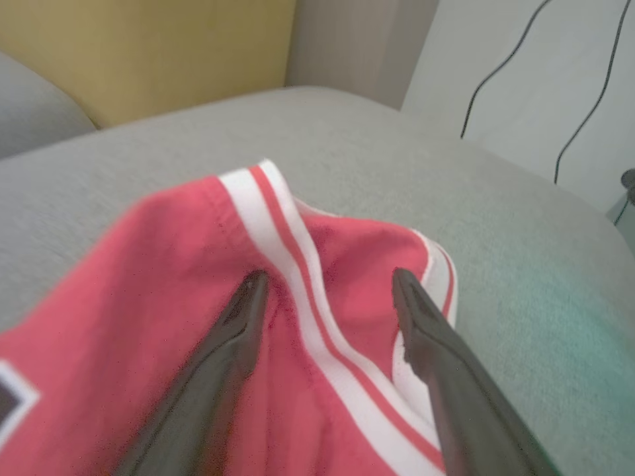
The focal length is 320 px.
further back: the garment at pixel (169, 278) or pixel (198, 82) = pixel (198, 82)
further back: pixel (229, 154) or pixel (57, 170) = pixel (229, 154)
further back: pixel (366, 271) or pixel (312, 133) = pixel (312, 133)
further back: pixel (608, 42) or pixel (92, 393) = pixel (608, 42)
